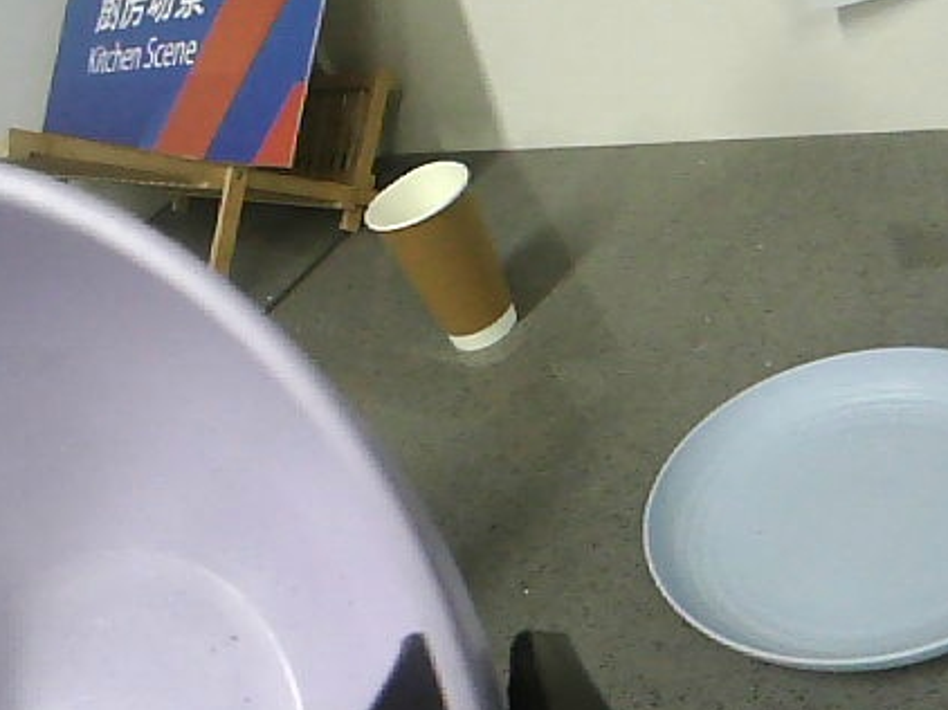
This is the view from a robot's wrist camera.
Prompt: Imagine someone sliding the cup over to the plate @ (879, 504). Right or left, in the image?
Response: right

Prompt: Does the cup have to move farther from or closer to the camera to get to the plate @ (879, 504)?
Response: closer

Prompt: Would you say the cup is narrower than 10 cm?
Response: yes

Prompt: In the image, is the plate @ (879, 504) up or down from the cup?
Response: down

